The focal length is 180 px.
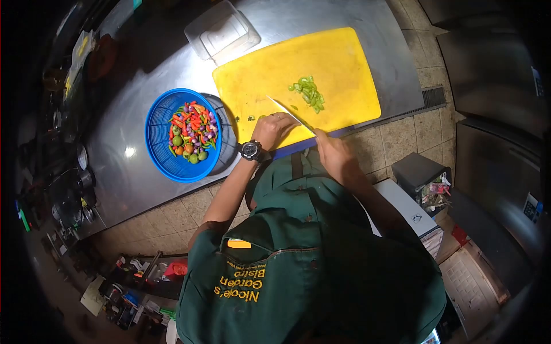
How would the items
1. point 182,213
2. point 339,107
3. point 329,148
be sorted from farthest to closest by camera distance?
point 182,213 → point 339,107 → point 329,148

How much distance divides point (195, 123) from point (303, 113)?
0.330 meters

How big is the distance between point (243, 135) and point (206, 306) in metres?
0.442

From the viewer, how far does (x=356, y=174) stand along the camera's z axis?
364 millimetres

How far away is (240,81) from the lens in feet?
1.453

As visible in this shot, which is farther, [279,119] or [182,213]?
[182,213]

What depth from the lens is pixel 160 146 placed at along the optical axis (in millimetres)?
470

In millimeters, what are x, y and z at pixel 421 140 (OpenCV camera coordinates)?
(1268, -298, 1272)

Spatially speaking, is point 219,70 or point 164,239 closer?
point 219,70

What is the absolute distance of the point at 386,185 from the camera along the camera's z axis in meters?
1.186

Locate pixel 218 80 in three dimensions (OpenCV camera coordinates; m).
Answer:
(-0.196, -0.268, 0.436)

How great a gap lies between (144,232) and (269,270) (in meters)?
2.621

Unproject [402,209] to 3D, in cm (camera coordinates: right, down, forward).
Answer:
(76.5, 24.4, 95.1)

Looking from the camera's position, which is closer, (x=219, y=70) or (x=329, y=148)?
(x=329, y=148)

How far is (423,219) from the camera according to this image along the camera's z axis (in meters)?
0.844

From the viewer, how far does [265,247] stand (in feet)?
0.796

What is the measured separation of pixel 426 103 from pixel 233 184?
1735 mm

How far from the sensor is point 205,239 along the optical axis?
0.291m

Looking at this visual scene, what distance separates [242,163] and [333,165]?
0.217 metres

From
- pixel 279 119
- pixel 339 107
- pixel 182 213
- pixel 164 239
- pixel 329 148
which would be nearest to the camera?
pixel 329 148

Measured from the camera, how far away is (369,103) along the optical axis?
45.6 cm

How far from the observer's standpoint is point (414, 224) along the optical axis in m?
0.848

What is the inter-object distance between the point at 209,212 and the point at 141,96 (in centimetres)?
52.9
